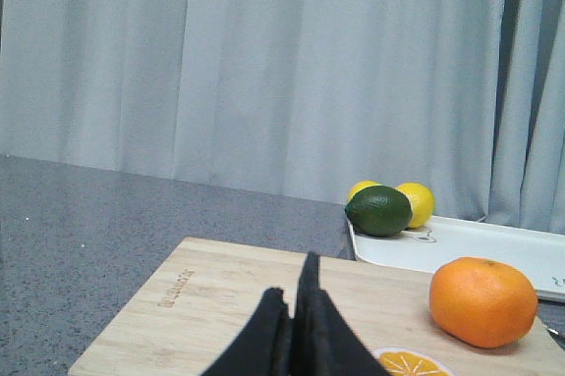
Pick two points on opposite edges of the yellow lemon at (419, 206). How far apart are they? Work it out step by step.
Real size ≈ 6.0 cm
Edges: (411, 182), (425, 222)
Size in pixels = √((425 - 411)² + (222 - 182)²) = 42 px
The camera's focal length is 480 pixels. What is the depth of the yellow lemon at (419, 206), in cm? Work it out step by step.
Distance from the camera = focal length · real size / size in pixels = 480 · 6.0 / 42 = 68.6 cm
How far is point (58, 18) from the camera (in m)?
0.74
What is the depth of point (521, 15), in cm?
71.0
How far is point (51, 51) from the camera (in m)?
0.75
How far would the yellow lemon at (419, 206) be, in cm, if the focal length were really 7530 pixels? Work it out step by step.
Distance from the camera = focal length · real size / size in pixels = 7530 · 6.0 / 42 = 1075.7 cm
